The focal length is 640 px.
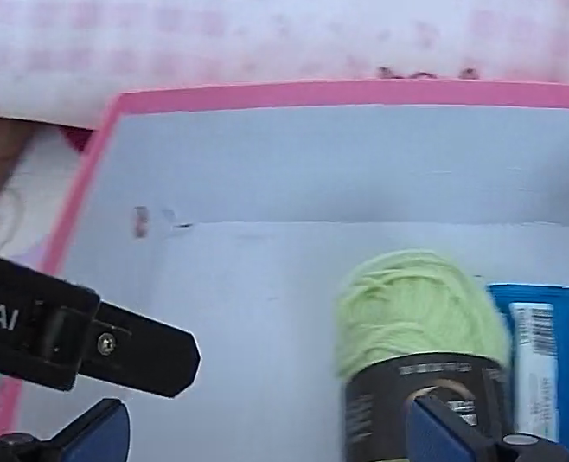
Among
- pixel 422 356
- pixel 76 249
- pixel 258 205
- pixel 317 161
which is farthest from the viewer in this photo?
pixel 258 205

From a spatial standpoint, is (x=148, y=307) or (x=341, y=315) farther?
(x=148, y=307)

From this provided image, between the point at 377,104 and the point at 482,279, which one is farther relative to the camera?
the point at 482,279

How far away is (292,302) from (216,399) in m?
0.070

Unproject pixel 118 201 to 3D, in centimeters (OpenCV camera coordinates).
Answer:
(-8.6, -1.6, 33.0)

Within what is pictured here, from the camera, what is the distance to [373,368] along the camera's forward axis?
0.843 ft

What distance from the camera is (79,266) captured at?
28.9cm

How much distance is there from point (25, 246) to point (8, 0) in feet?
0.530

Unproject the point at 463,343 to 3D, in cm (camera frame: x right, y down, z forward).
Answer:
(7.4, 4.5, 25.5)

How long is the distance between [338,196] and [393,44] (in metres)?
0.095

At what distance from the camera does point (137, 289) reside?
35.3 centimetres

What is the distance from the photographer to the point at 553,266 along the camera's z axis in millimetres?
348

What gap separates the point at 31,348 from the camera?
4.04 inches

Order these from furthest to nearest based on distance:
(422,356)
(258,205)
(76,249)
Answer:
(258,205)
(76,249)
(422,356)

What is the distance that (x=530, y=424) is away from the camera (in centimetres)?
27.4

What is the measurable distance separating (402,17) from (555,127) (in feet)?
0.360

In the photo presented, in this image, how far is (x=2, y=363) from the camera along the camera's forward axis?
10.0 cm

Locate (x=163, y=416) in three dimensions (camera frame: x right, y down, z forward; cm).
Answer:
(-6.4, 9.7, 32.6)

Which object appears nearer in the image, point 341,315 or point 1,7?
point 341,315

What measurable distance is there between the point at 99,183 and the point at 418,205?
17.9 cm

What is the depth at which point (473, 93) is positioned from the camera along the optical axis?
0.297m

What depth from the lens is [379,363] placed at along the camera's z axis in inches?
10.10

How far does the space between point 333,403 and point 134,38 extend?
0.238 meters
